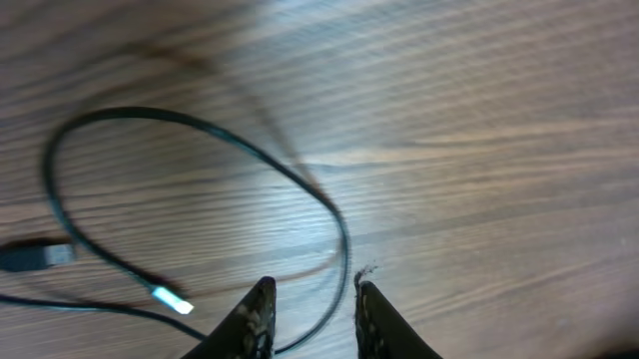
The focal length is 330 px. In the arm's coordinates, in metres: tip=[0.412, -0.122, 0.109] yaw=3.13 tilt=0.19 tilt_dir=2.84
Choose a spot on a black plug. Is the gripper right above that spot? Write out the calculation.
Black plug: at (34, 254)
Going straight down, the gripper lands at: (283, 143)
Error right in the picture ≈ -0.153 m
Error up in the picture ≈ -0.059 m
Picture right, in the arm's axes = (cos(yaw), sin(yaw)) = (cos(3.13), sin(3.13)) = (-1.000, 0.012)
Picture up, in the arm's axes = (-sin(yaw), cos(yaw)) = (-0.012, -1.000)
Move = error right * picture right + error up * picture up = -0.153 * (-1.000, 0.012) + (-0.059) * (-0.012, -1.000) = (0.154, 0.057) m
Target = tip + move = (0.412, -0.122) + (0.154, 0.057) = (0.566, -0.065) m
Length of the move = sqrt(0.154^2 + 0.057^2) = 0.164 m
Lined up (within 0.02 m)? 0.164 >= 0.02, so no
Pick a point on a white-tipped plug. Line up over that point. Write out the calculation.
White-tipped plug: at (163, 294)
Going straight down, the gripper lands at: (283, 143)
Error right in the picture ≈ -0.092 m
Error up in the picture ≈ -0.109 m
Picture right, in the arm's axes = (cos(yaw), sin(yaw)) = (cos(3.13), sin(3.13)) = (-1.000, 0.012)
Picture up, in the arm's axes = (-sin(yaw), cos(yaw)) = (-0.012, -1.000)
Move = error right * picture right + error up * picture up = -0.092 * (-1.000, 0.012) + (-0.109) * (-0.012, -1.000) = (0.093, 0.108) m
Target = tip + move = (0.412, -0.122) + (0.093, 0.108) = (0.505, -0.014) m
Length of the move = sqrt(0.093^2 + 0.108^2) = 0.143 m
Lined up to begin with (within 0.02 m)? 0.143 >= 0.02, so no
